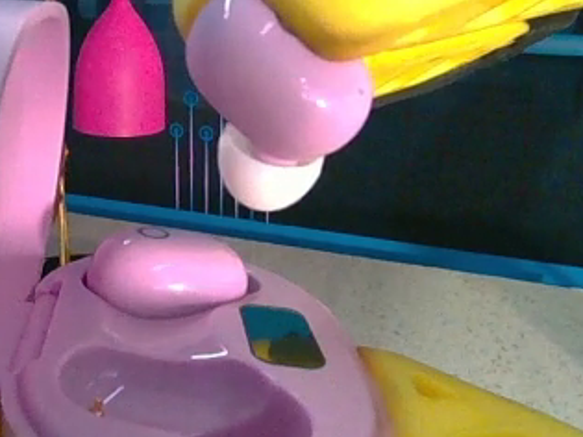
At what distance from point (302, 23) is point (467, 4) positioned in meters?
0.016

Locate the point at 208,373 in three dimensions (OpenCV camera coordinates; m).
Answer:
(-0.008, 0.015, 0.073)

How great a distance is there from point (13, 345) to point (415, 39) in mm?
52

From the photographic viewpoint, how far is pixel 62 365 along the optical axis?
6.9 centimetres

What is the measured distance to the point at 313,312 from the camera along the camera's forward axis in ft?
0.298

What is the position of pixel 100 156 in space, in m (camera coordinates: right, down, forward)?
(-0.232, -0.075, 0.855)

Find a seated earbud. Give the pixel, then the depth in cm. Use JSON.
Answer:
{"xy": [165, 271], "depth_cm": 8.5}

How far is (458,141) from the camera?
2.418 ft

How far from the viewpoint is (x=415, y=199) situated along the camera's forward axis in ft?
2.527

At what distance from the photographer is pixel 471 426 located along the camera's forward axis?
0.074m

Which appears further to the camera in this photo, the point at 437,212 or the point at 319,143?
the point at 437,212

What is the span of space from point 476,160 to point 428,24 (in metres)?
0.687

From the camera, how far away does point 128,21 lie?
0.585 meters

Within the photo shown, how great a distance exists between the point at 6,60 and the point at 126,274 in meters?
0.038

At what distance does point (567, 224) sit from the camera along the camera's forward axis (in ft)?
2.425

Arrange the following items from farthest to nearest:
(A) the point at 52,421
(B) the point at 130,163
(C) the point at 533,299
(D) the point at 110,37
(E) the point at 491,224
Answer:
(B) the point at 130,163, (E) the point at 491,224, (C) the point at 533,299, (D) the point at 110,37, (A) the point at 52,421

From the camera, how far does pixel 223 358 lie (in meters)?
0.074

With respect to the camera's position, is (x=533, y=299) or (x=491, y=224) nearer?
(x=533, y=299)
